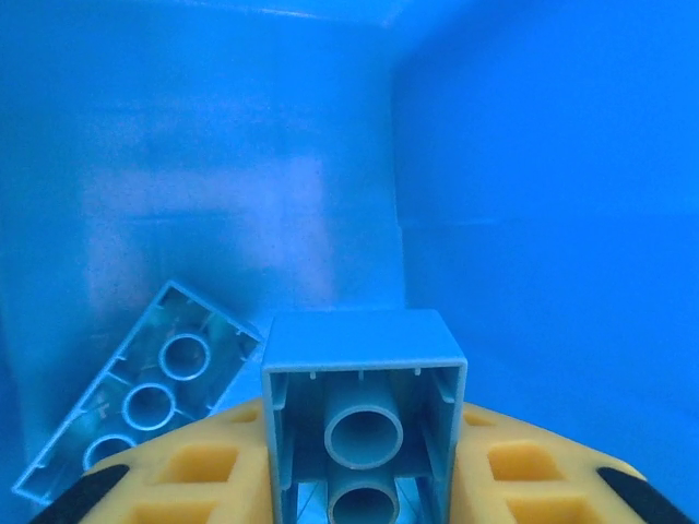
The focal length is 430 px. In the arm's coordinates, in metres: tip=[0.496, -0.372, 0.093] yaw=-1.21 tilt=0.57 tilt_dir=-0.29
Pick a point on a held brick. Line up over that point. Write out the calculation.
Held brick: at (364, 360)
Where the gripper would land: (360, 423)
Offset right in the image ≈ -0.009 m
Offset up in the image ≈ 0.021 m
Image right, in the arm's axes = (cos(yaw), sin(yaw)) = (cos(-1.21), sin(-1.21)) = (0.353, -0.936)
Image up, in the arm's axes = (-sin(yaw), cos(yaw)) = (0.936, 0.353)
Move = offset right × image right + offset up × image up = -0.009 × (0.353, -0.936) + 0.021 × (0.936, 0.353) = (0.016, 0.016) m
New position = tip + move = (0.496, -0.372) + (0.016, 0.016) = (0.512, -0.356) m
Length of the move = √(0.016² + 0.016²) = 0.023 m
Lined up to begin with (within 0.02 m)? 0.023 ≥ 0.02, so no
